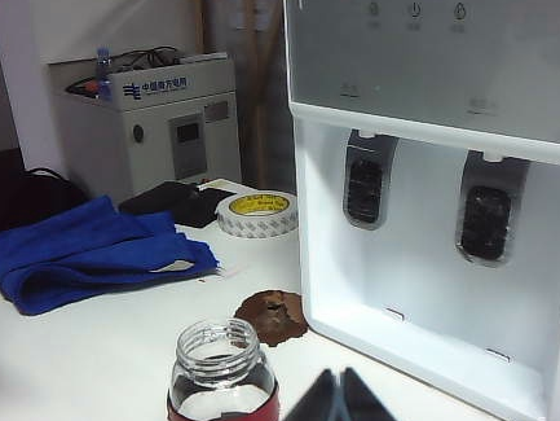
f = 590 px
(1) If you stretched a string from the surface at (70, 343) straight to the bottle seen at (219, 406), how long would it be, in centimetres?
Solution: Approximately 29.0 centimetres.
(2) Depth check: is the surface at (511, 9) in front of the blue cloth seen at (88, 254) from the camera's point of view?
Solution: Yes.
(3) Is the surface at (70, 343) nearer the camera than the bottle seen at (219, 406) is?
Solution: No.
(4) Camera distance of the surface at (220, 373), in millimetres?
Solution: Approximately 306 millimetres.
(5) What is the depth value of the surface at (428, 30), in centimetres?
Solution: Approximately 34.8 centimetres.
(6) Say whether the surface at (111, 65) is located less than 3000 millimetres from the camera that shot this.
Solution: Yes.
